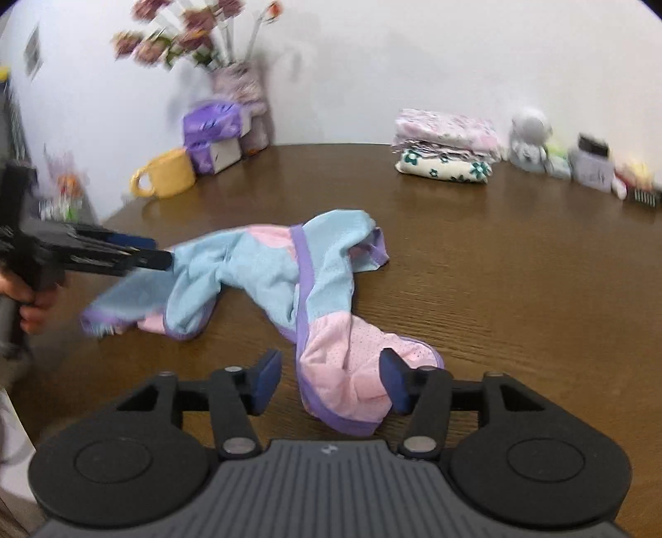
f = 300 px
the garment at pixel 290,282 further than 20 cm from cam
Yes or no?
yes
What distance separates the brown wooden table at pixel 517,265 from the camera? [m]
The depth is 0.290 m.
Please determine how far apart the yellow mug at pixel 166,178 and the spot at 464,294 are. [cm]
Roughly 57.9 cm.
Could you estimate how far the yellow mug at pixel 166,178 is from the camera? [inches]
I'd say 21.5 in.
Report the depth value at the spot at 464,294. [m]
Around 0.266 m.
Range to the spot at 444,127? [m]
Looks like 0.427 m.
